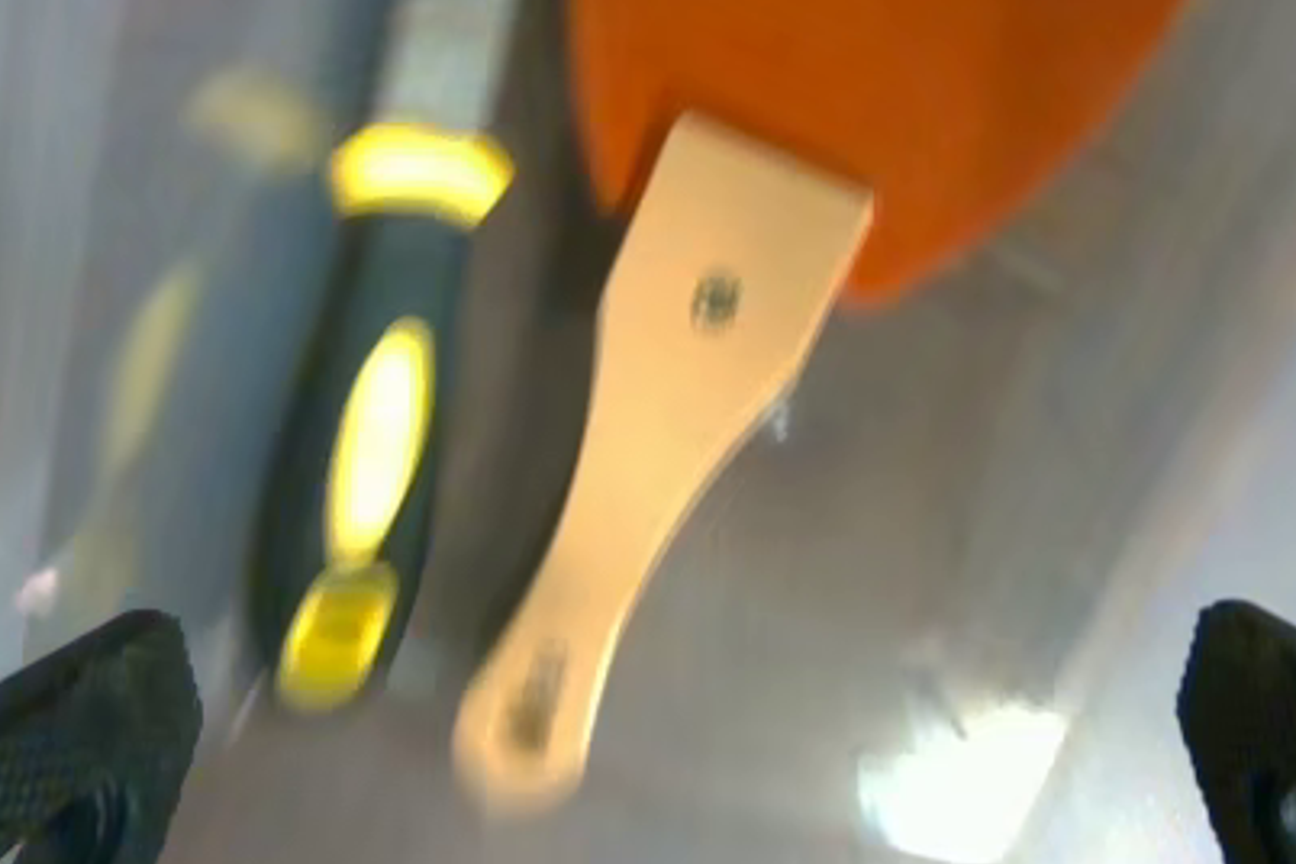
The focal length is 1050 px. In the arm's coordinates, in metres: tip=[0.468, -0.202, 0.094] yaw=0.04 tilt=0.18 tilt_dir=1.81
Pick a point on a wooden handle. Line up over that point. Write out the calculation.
Wooden handle: pixel (746, 230)
Spot straight below the gripper: (712, 373)
Gap right in the image ≈ 0.005 m
Gap up in the image ≈ 0.024 m
Image right, in the arm's axes = (cos(yaw), sin(yaw)) = (cos(0.04), sin(0.04)) = (0.999, 0.040)
Image up, in the arm's axes = (-sin(yaw), cos(yaw)) = (-0.040, 0.999)
Move = gap right * image right + gap up * image up = 0.005 * (0.999, 0.040) + 0.024 * (-0.040, 0.999) = (0.004, 0.024) m
Target = tip + move = (0.468, -0.202) + (0.004, 0.024) = (0.472, -0.178) m
Length of the move = sqrt(0.004^2 + 0.024^2) = 0.024 m
Lined up before the move (within 0.02 m)? 0.024 >= 0.02, so no
